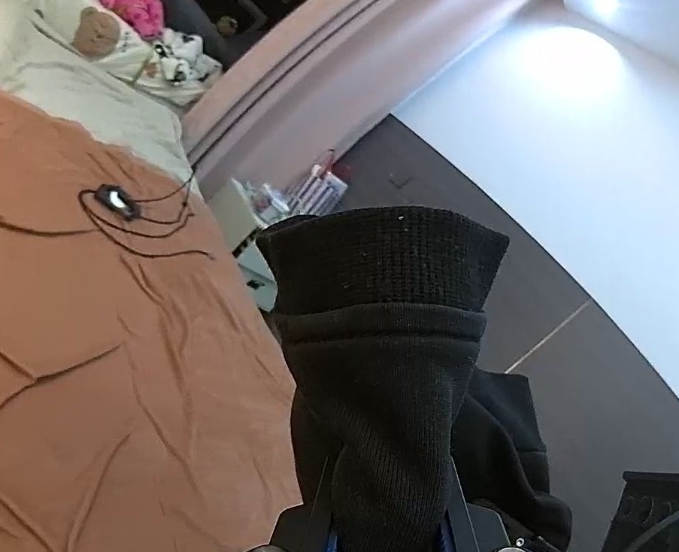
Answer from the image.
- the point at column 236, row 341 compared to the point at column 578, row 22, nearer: The point at column 236, row 341.
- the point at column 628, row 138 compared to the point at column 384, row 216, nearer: The point at column 384, row 216.
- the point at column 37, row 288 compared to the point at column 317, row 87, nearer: The point at column 37, row 288.
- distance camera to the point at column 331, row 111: 1.99 metres.
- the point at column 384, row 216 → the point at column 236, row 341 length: 0.79 metres.
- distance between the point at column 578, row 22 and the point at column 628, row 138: 0.84 metres.
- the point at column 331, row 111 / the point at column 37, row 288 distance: 1.66 metres.
